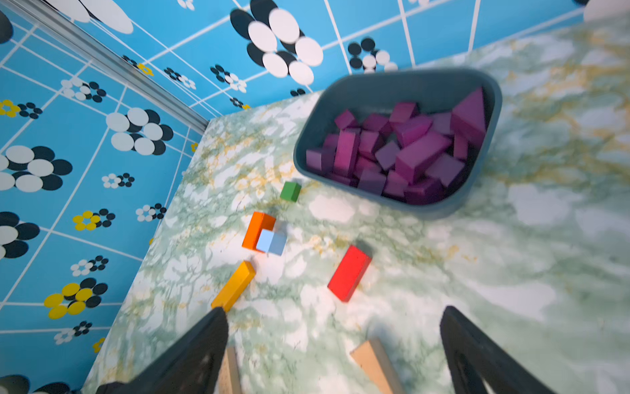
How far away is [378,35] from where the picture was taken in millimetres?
350

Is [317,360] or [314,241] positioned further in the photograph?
[314,241]

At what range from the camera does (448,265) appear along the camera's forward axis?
9.21 inches

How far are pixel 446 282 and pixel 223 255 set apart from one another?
1.222 ft

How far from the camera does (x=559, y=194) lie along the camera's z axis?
205 millimetres

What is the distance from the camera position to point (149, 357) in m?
0.448

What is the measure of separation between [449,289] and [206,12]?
1.834 ft

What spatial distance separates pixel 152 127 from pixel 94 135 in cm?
12.8

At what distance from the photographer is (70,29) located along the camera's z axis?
543mm

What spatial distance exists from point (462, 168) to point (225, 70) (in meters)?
0.536

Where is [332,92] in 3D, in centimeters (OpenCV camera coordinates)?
(2.9, -15.5, 35.4)

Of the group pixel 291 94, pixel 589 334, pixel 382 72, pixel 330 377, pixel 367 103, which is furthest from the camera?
pixel 291 94

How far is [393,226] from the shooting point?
281 mm

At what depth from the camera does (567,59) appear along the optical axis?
0.243m

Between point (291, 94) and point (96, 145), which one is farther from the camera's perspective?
point (96, 145)

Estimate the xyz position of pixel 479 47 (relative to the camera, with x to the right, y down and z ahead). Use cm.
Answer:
(24.7, -21.0, 31.7)

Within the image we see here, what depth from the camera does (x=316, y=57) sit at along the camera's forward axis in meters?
0.422

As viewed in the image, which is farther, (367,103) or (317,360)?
(367,103)

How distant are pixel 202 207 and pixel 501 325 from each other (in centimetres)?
55.9

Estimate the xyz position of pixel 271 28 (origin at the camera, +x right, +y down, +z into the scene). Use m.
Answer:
(-0.077, -0.282, 0.400)

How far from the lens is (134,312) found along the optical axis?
21.39 inches

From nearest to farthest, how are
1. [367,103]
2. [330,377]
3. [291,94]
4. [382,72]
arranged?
[330,377]
[382,72]
[367,103]
[291,94]

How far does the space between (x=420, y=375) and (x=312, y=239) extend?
0.627 feet
